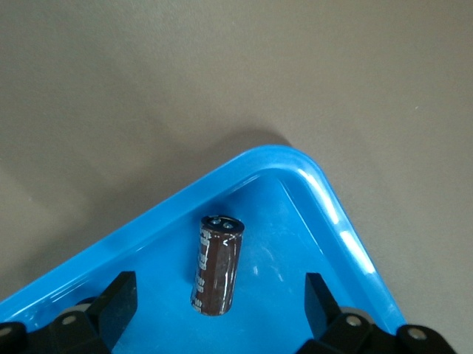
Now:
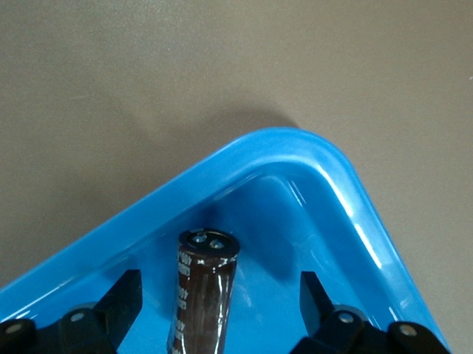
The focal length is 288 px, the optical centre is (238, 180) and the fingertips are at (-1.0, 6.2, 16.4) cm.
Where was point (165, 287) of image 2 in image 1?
[189, 256]
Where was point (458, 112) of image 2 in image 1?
[408, 133]
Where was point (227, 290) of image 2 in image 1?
[234, 257]
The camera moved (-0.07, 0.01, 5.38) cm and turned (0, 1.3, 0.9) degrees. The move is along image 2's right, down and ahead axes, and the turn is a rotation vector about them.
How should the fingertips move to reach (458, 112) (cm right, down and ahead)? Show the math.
Match in image 1: (408, 133)
Lens distortion: small
Corrected for the turn = (408, 133) rotated by (0, -1.3, -0.9) degrees = (399, 131)
Shift in x = 399 - 458 = -59 px
Pixels from centre = 399 - 238 = 161 px
Depth = (focal length * move right - pixels from centre * move ahead) / shift = (288 * (-0.07) - 161 * 5.38) / (-59) = (-20.16 - 866.18) / (-59) = -886.34 / (-59) = 15.0 cm
Right of the camera: about 11.6 cm
Down from the camera: about -3.6 cm
Offset = (right, down, depth) - fingertips = (11.6, -3.6, 15.0) - (-1.0, 6.2, 16.4) = (12.6, -9.8, -1.4) cm
Is that point where the fingertips would close? no
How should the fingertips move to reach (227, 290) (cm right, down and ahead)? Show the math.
Match in image 1: (234, 257)
Lens distortion: small
Corrected for the turn = (234, 257) rotated by (0, -1.3, -0.9) degrees = (229, 257)
Shift in y = 257 - 290 = -33 px
Pixels from centre = 257 - 180 = 77 px
Depth = (focal length * move down - pixels from centre * move ahead) / shift = (288 * 0.01 - 77 * 5.38) / (-33) = (2.88 - 414.26) / (-33) = -411.38 / (-33) = 12.5 cm
Right of the camera = (x - centre x) * depth / focal length = (227 - 238) * 12.5 / 288 = -0.5 cm
Down from the camera = (y - centre y) * depth / focal length = (290 - 180) * 12.5 / 288 = 4.8 cm
Offset = (right, down, depth) - fingertips = (-0.5, 4.8, 12.5) - (-1.0, 6.2, 16.4) = (0.5, -1.4, -3.9) cm
Is that point where the fingertips would close? maybe
